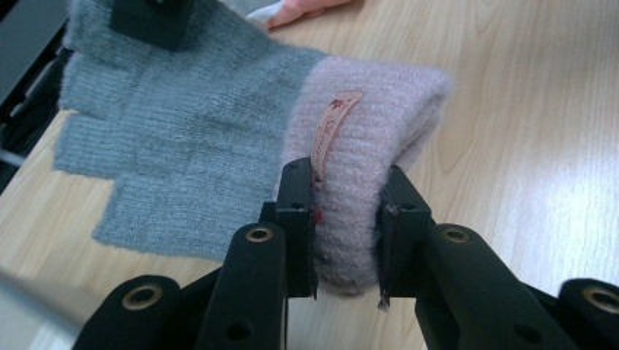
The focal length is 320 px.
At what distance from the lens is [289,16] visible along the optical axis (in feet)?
1.04

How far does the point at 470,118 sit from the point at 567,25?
103 mm

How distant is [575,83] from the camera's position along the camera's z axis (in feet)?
0.70

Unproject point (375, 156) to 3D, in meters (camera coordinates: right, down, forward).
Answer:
(0.019, -0.005, 0.088)

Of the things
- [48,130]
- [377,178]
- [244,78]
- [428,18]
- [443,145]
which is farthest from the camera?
[48,130]

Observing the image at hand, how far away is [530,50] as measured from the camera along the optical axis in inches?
9.25

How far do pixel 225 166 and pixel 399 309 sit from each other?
0.487 ft

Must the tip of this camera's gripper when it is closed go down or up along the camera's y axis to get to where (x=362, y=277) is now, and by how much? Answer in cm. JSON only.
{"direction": "down", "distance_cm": 2.1}

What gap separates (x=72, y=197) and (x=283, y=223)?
361mm

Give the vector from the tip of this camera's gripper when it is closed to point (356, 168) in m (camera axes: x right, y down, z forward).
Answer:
(0.003, -0.008, -0.024)

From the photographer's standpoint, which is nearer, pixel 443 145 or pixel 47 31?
pixel 443 145

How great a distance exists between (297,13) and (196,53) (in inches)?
9.55

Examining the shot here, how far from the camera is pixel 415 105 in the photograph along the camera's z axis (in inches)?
3.70

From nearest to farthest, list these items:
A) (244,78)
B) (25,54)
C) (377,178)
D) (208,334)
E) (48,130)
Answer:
(208,334) → (377,178) → (244,78) → (48,130) → (25,54)

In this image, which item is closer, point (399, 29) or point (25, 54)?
point (399, 29)

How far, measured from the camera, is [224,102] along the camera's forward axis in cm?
11.0

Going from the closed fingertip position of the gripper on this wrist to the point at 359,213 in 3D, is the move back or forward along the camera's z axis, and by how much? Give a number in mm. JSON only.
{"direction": "back", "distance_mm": 28}

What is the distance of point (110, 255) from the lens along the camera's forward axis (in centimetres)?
28.5

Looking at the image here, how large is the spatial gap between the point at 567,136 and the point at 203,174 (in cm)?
22.7

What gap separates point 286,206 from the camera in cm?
7.2

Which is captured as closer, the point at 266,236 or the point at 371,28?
the point at 266,236

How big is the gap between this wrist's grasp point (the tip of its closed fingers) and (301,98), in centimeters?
3.9

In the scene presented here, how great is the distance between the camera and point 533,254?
0.602 feet

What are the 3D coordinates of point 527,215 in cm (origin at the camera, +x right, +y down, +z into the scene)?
(13.5, 2.5, 19.3)

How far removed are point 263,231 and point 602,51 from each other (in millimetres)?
278

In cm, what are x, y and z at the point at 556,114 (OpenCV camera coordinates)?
(16.7, -4.1, 21.1)

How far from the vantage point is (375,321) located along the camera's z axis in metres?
0.20
